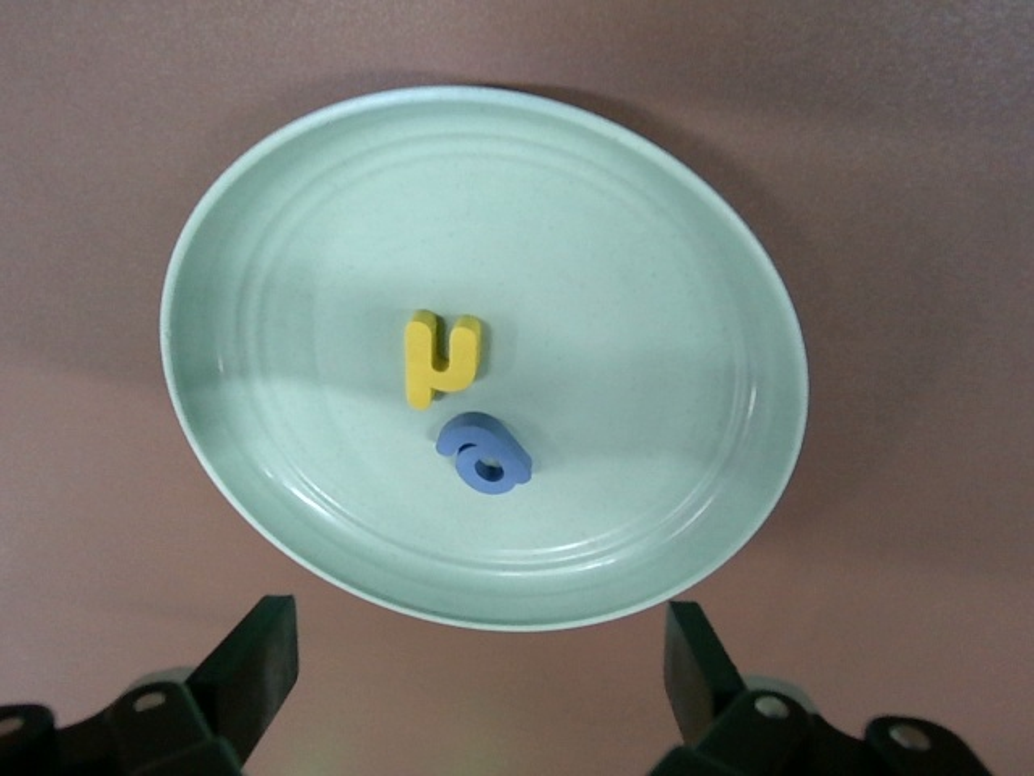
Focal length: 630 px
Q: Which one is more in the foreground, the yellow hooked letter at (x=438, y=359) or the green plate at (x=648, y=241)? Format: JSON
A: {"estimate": "green plate"}
